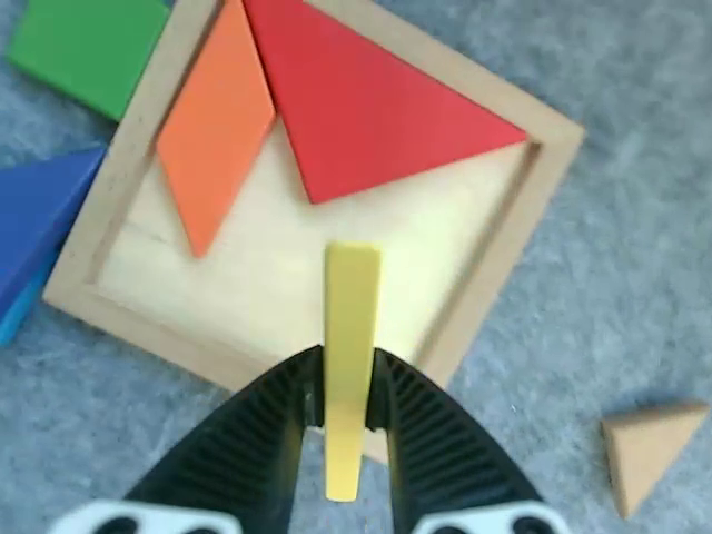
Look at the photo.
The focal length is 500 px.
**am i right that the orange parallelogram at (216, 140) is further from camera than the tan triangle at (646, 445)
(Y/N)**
N

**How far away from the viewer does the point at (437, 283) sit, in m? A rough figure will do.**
0.16 m

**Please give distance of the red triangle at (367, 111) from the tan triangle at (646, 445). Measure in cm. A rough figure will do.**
14 cm

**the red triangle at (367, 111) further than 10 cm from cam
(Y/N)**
Y

